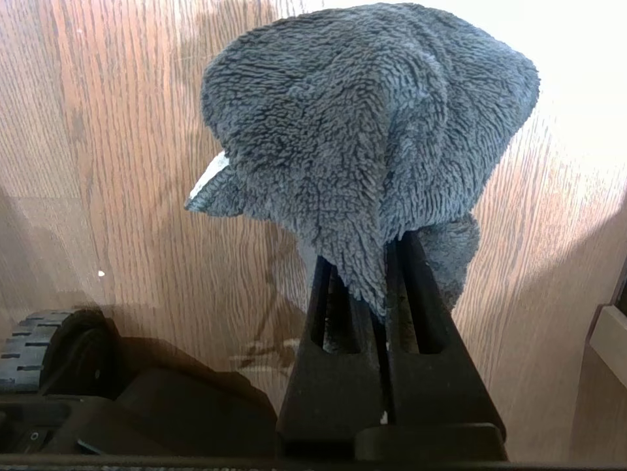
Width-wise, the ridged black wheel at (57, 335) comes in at 8.0 centimetres.
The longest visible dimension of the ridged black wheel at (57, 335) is 12.1 centimetres.
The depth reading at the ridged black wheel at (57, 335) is 46.0 centimetres.
